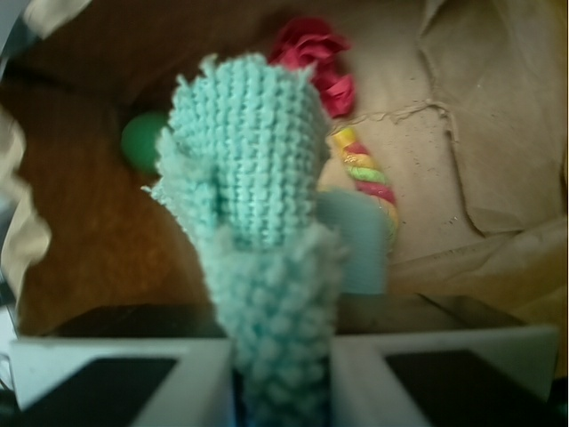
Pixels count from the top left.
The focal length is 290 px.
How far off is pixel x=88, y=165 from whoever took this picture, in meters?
approximately 0.161m

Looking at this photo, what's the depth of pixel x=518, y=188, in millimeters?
approximately 150mm

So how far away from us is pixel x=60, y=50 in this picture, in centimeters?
approximately 12.1cm

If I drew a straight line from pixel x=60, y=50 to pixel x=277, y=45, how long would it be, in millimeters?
approximately 104mm

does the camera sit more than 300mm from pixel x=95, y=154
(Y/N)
N

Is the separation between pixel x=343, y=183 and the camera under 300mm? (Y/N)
Y

